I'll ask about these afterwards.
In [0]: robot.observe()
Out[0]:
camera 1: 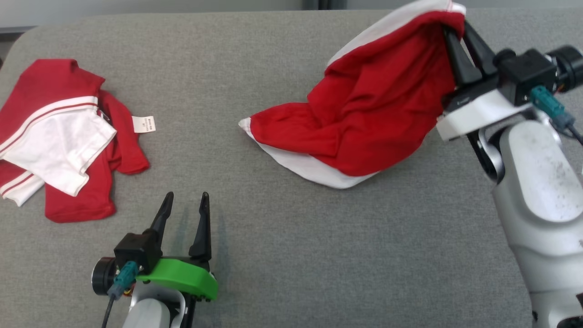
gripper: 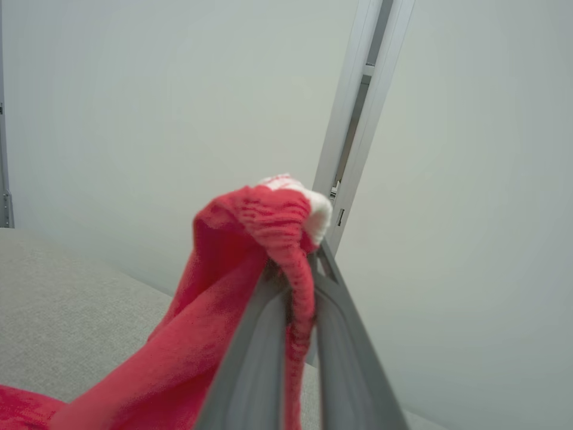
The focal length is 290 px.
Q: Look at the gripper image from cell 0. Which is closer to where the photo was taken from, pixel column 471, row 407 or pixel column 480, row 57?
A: pixel column 480, row 57
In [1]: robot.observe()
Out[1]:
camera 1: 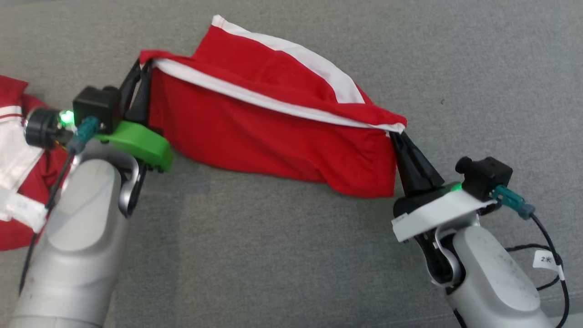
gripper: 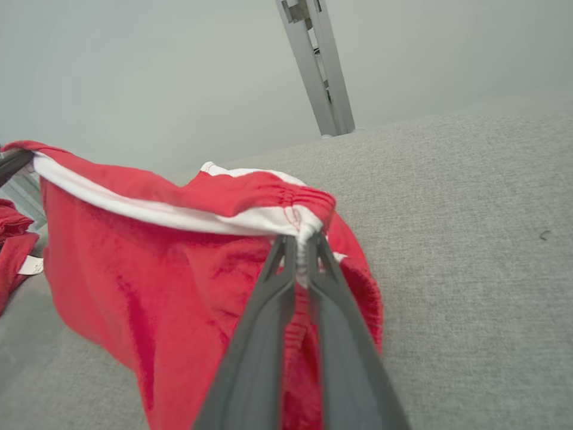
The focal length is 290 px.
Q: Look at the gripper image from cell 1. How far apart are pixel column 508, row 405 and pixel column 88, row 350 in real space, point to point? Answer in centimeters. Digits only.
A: 25.4
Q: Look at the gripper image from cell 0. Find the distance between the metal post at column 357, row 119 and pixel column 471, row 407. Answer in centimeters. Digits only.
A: 59.0
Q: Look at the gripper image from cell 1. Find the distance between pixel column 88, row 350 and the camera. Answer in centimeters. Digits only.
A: 21.4
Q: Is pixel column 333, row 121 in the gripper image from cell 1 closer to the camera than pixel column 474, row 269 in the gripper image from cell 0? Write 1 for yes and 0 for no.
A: 0
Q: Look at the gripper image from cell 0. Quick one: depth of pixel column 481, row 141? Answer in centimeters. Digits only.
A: 46.5
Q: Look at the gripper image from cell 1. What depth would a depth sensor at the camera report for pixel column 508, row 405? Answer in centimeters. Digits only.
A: 10.6
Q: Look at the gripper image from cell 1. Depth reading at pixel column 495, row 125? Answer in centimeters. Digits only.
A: 24.1
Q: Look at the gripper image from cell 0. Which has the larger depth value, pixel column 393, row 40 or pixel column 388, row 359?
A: pixel column 388, row 359
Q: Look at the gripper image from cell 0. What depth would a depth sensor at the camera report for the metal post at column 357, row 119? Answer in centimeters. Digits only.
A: 52.9
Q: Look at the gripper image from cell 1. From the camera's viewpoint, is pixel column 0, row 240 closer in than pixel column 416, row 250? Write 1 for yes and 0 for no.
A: 0
